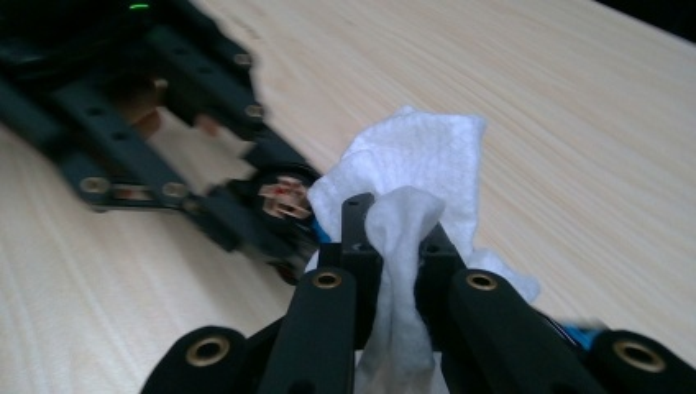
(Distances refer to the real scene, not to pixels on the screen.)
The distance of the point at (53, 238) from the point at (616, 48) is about 46 centimetres.
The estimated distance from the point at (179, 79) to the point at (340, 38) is 20 centimetres.
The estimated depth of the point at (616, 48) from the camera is 33 centimetres.
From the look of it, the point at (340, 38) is 31 centimetres from the camera.
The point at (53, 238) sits 18 centimetres from the camera.
